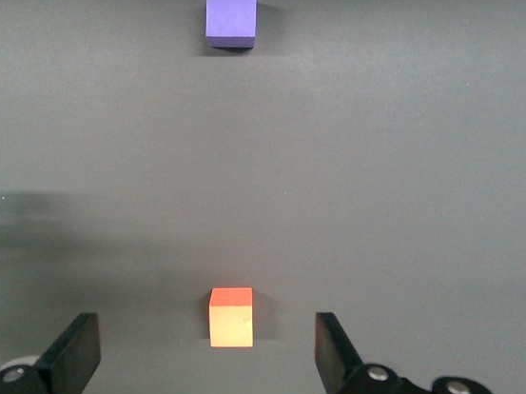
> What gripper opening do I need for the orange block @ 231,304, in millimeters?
59 millimeters.
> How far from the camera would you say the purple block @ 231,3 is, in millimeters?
442 millimeters.
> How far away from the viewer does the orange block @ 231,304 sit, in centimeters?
52.0 centimeters.
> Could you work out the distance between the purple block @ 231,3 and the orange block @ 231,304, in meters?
0.393 meters.
